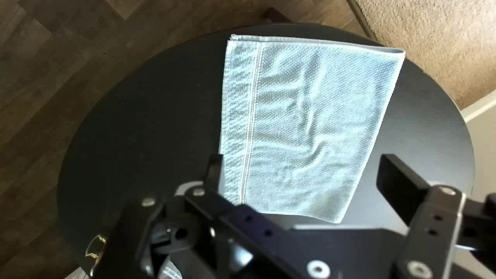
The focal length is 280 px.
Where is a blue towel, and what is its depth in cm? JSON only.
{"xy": [307, 87], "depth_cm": 53.8}
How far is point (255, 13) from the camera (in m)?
1.27
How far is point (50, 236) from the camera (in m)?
1.88
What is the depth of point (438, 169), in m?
0.67
